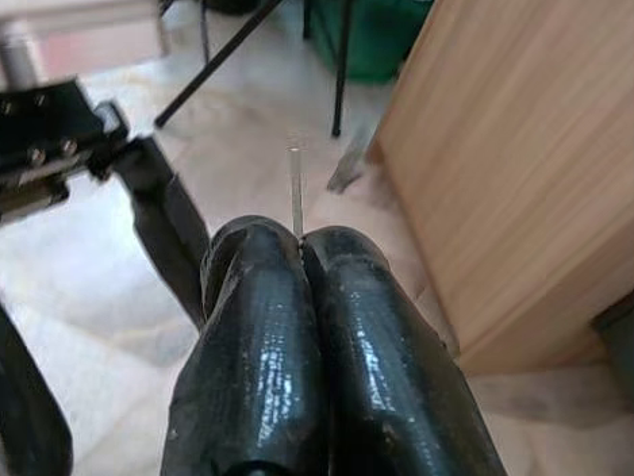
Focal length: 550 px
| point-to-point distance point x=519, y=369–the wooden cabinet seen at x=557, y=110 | 496mm |
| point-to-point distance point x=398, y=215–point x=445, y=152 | 251mm |
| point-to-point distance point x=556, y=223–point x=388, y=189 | 530mm |
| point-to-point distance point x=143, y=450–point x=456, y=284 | 584mm |
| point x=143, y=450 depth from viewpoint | 796mm |
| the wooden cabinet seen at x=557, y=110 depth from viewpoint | 752mm |
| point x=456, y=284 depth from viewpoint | 964mm |
